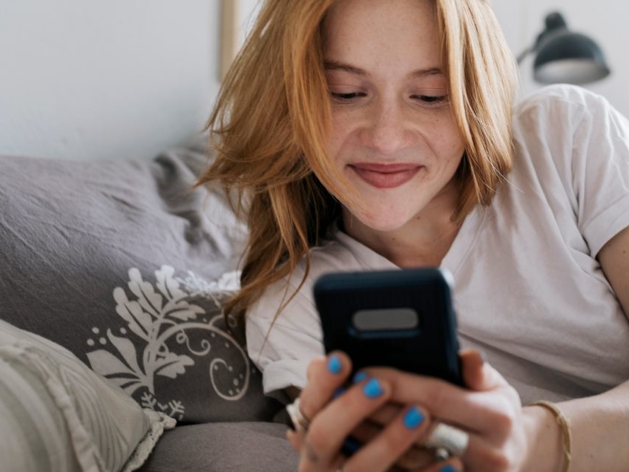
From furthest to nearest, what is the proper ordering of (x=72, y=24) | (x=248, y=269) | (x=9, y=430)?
(x=72, y=24) → (x=248, y=269) → (x=9, y=430)

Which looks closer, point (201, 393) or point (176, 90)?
point (201, 393)

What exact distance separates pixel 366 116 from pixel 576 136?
29 centimetres

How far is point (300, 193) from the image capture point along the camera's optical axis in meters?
1.09

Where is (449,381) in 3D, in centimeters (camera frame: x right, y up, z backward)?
(10, -11, -58)

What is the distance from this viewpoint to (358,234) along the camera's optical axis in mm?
1115

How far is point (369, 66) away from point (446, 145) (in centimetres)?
14

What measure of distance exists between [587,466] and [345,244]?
504mm

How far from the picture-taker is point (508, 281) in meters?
0.97

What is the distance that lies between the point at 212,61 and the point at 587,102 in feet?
3.14

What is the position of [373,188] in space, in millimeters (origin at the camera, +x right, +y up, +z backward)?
(74, 59, -939)

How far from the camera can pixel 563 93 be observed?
3.36 feet

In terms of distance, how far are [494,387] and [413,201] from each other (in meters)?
0.37

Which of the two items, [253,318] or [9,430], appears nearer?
[9,430]

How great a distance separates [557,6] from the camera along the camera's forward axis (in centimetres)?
285

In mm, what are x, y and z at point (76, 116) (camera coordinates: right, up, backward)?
(-412, 209, -1338)

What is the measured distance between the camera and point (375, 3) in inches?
35.3

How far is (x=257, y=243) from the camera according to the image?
43.1 inches

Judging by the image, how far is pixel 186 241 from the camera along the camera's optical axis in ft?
3.75

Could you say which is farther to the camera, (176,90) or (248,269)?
(176,90)

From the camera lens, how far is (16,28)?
122 cm

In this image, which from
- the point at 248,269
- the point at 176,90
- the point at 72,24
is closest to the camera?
the point at 248,269

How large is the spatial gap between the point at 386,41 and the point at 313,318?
37cm
